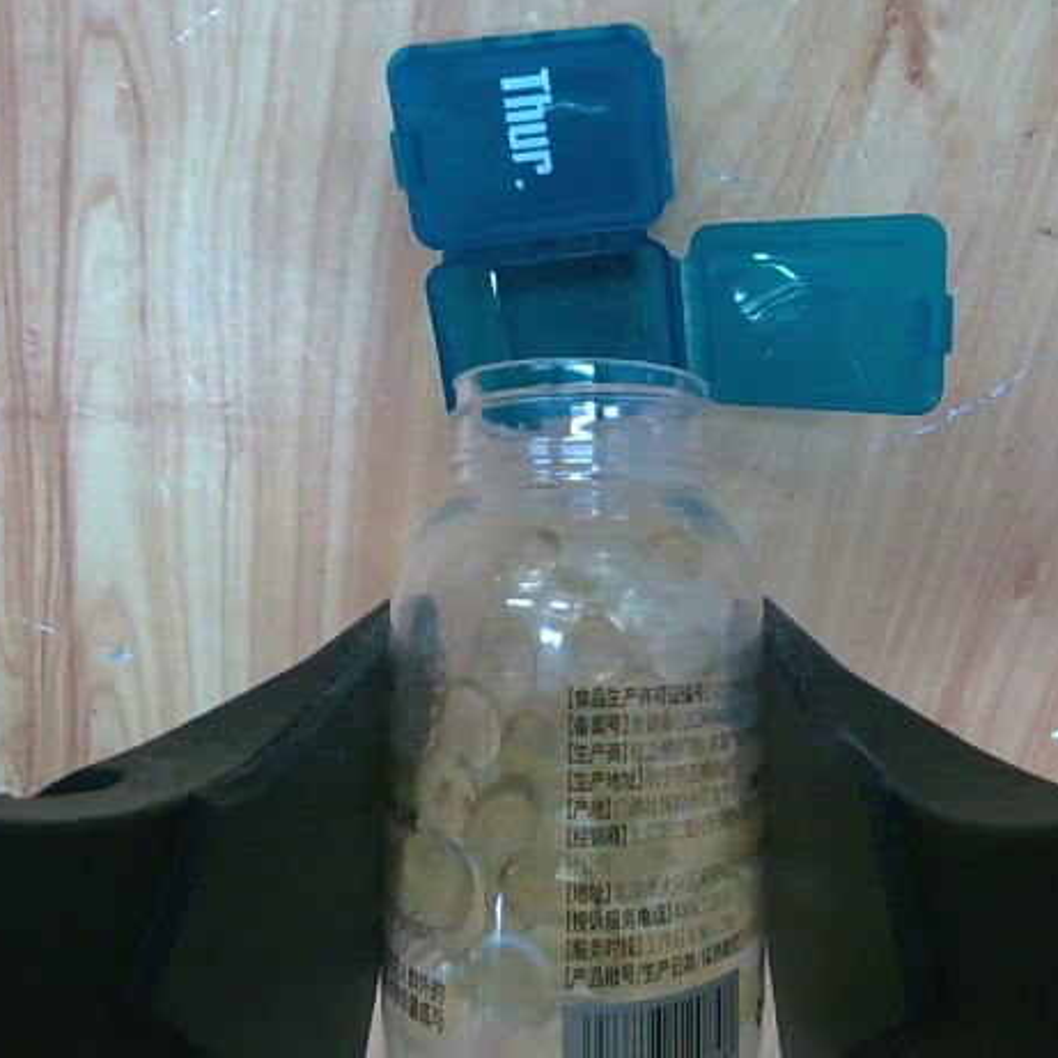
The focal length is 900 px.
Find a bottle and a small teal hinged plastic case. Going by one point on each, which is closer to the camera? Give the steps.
Bottle: pixel (574, 829), depth ~ 9.7 cm
Small teal hinged plastic case: pixel (529, 141), depth ~ 13.0 cm
Compare the depths: 9.7 < 13.0
Closer to the camera: bottle
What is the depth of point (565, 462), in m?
0.111
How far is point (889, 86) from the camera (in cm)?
15.4
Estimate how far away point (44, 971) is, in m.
0.053
